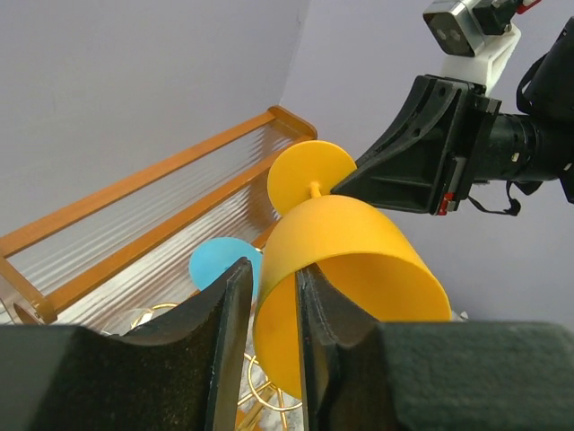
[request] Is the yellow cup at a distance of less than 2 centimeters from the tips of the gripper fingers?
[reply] No.
